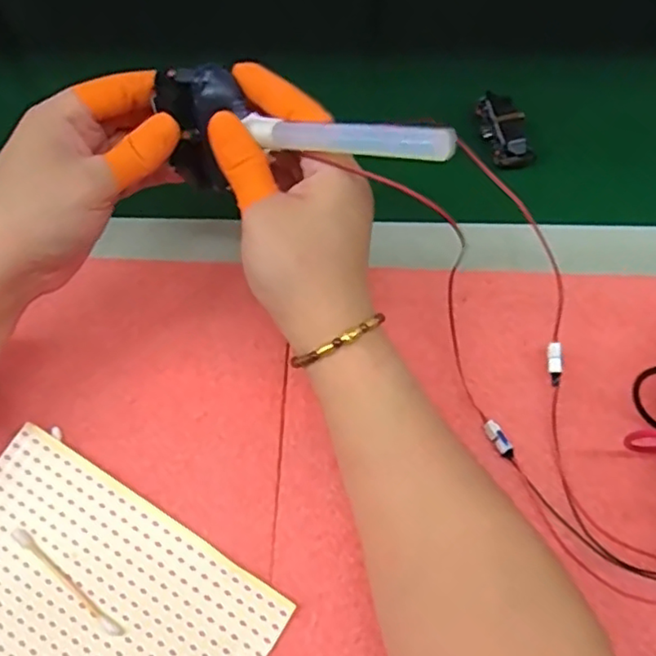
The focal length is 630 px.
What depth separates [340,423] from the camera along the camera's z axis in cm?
27.0

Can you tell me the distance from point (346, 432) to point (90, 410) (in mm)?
157

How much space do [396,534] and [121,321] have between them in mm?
201

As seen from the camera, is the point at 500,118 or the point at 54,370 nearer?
the point at 54,370

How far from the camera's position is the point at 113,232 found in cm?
38.8

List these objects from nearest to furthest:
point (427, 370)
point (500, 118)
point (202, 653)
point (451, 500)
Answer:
point (451, 500)
point (202, 653)
point (427, 370)
point (500, 118)

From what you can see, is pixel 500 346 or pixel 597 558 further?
pixel 500 346

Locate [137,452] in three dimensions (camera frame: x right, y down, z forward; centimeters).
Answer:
(-10.2, 6.6, 33.7)

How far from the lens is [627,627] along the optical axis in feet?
0.980

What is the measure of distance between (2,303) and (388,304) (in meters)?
0.196

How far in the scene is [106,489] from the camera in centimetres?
32.4

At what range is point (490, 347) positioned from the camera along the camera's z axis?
0.352 m

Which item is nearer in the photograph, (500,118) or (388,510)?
(388,510)

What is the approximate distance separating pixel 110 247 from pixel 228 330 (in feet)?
0.317

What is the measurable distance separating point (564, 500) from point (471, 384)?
2.94 inches

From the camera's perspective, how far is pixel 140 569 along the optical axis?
0.313 meters

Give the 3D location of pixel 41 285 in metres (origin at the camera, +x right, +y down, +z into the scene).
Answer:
(-0.136, -0.020, 0.302)

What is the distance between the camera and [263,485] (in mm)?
329

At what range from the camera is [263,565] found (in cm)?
31.5

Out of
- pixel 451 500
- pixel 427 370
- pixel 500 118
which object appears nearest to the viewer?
pixel 451 500

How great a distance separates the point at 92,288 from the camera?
37.1 centimetres

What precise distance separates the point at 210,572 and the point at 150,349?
0.124 metres

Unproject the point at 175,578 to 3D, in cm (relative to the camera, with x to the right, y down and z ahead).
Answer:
(-7.5, 12.4, 31.1)
